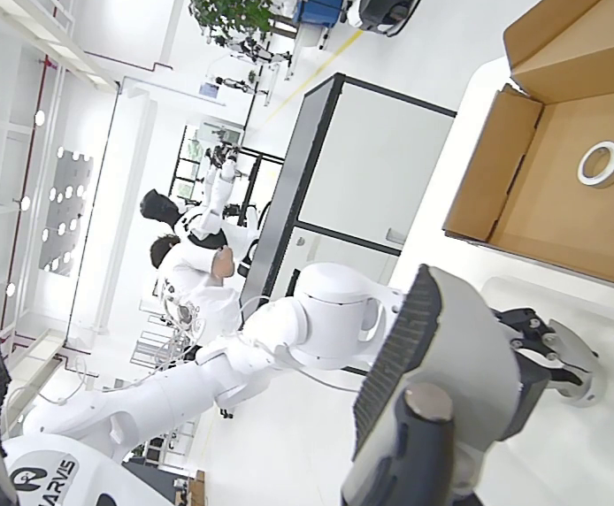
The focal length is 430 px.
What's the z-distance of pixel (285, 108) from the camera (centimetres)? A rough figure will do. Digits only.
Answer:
525
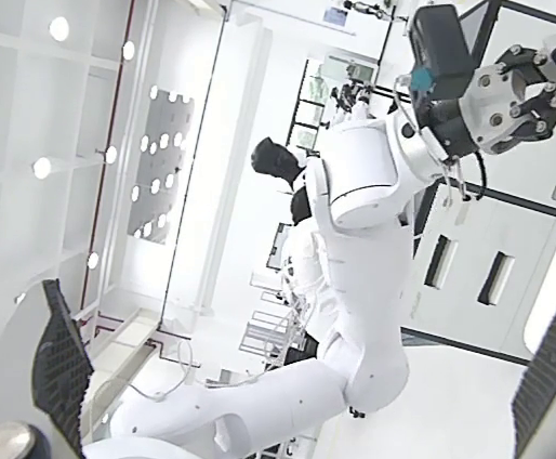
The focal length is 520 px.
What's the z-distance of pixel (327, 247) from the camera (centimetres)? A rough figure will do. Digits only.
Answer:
57
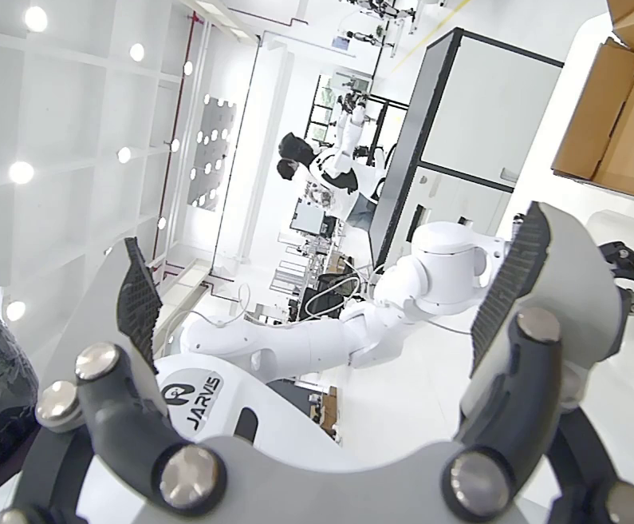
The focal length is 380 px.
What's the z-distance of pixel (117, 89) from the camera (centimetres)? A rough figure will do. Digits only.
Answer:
450
